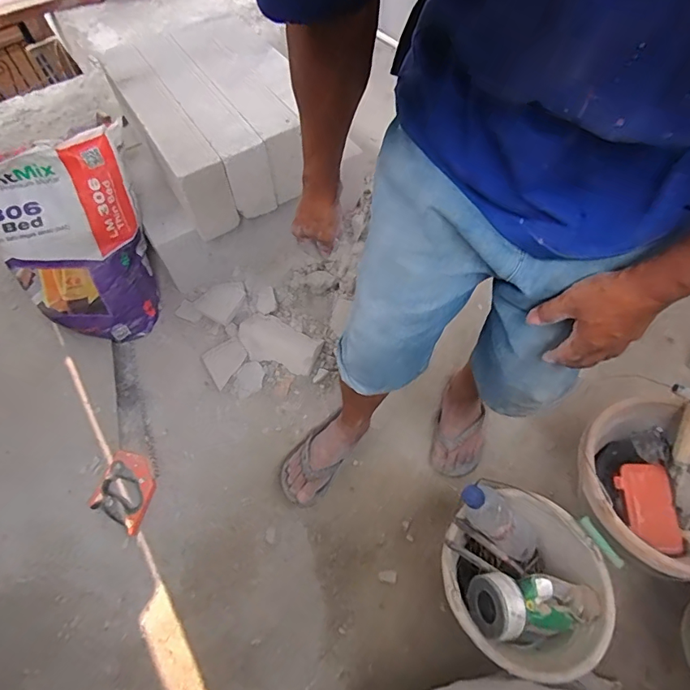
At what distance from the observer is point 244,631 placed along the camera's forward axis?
889 mm

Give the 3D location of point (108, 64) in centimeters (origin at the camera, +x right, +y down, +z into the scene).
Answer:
(-59.7, -70.8, 108.9)

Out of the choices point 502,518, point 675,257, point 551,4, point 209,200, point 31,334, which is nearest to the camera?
point 551,4

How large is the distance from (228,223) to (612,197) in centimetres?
83.8

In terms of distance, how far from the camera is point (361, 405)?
0.920 meters

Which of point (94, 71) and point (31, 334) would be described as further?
point (94, 71)

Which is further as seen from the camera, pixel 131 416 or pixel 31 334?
pixel 31 334

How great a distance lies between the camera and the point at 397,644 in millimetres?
883

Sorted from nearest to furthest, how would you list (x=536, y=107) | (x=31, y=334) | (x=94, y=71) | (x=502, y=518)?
1. (x=536, y=107)
2. (x=502, y=518)
3. (x=31, y=334)
4. (x=94, y=71)

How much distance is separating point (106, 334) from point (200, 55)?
0.750 metres

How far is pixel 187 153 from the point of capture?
92.0 centimetres

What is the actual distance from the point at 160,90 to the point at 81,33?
1395 mm

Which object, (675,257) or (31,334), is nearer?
(675,257)

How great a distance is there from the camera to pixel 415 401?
1111 mm

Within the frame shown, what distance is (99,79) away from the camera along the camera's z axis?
1.831 metres

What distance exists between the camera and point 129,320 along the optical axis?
1.144 meters

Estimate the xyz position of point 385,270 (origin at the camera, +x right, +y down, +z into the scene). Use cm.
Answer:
(4.9, -9.4, 56.9)

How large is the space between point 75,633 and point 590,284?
1032mm

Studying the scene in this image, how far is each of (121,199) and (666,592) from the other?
1344mm

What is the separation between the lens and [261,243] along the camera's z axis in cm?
131.1

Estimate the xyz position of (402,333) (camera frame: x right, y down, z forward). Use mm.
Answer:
(73, -19, 608)

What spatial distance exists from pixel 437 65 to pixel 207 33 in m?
1.035

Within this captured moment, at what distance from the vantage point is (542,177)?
1.373 feet
